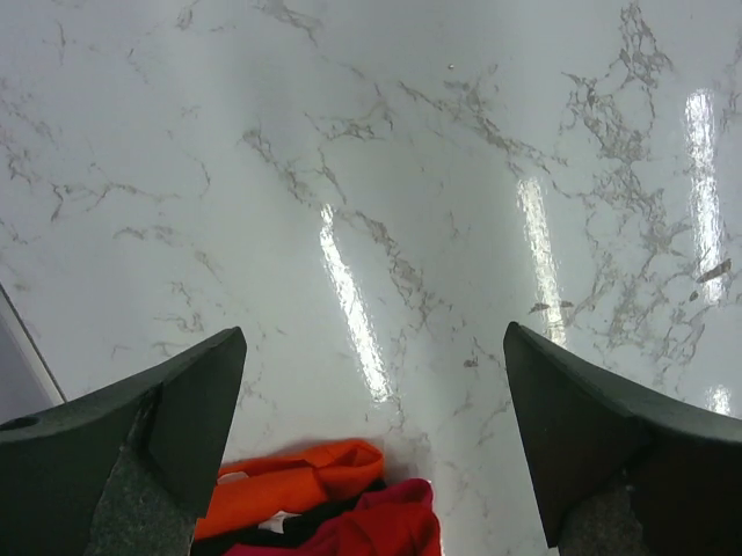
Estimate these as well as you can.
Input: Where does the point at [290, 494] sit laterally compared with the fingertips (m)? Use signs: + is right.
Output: -0.061
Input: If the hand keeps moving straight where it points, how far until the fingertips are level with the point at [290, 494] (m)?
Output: 0.008
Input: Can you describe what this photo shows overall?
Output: The photo looks onto a glossy white surface with grey marble-like veining and bright streaks of reflected light. Some bunched items in orange, black and red lie at the bottom, between two dark gripper fingers that reach in from the lower corners.
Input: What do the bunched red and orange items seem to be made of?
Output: They seem to be made of soft fabric.
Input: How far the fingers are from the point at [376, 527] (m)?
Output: 0.211
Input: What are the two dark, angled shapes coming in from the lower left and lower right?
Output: The gripper's fingers
